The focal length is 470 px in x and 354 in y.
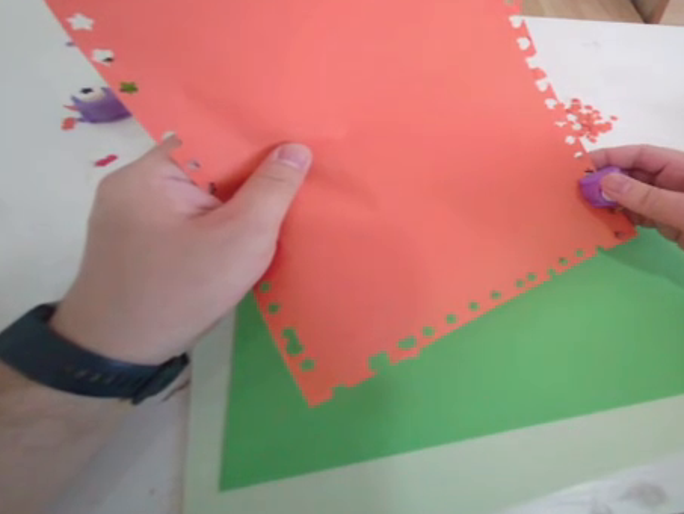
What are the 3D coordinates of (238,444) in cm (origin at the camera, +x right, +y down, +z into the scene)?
(-3.9, 10.8, 28.6)

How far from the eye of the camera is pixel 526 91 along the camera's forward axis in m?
0.249

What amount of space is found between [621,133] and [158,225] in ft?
1.089

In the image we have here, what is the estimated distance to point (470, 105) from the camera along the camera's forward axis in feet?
0.817

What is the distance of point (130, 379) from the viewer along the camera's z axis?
23.6cm

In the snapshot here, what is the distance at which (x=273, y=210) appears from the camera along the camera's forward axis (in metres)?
0.235

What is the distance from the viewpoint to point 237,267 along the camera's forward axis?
0.751ft

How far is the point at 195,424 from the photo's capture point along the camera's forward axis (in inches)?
11.62

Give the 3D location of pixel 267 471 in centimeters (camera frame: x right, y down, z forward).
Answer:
(-2.6, 12.3, 28.2)

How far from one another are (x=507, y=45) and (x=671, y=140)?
20.5 centimetres

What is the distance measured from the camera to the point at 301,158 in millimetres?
249

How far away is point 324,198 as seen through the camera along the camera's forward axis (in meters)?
0.256

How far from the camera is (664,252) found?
0.887 ft

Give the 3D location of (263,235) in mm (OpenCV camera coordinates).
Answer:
(-32, -14, 232)
